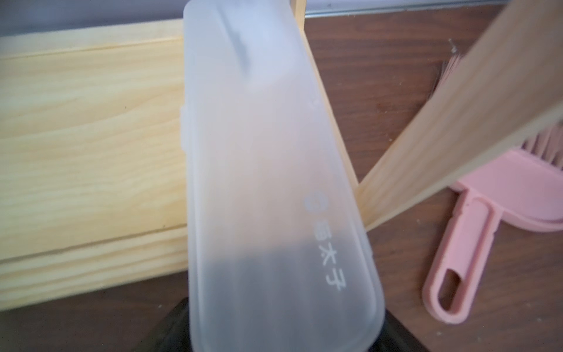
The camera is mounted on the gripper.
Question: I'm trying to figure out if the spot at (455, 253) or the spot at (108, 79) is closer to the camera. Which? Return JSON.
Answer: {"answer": "spot at (455, 253)"}

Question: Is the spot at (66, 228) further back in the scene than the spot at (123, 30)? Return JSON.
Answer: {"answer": false}

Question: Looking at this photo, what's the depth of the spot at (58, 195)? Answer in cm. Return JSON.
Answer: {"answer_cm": 11.5}

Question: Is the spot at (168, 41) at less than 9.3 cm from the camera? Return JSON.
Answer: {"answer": false}

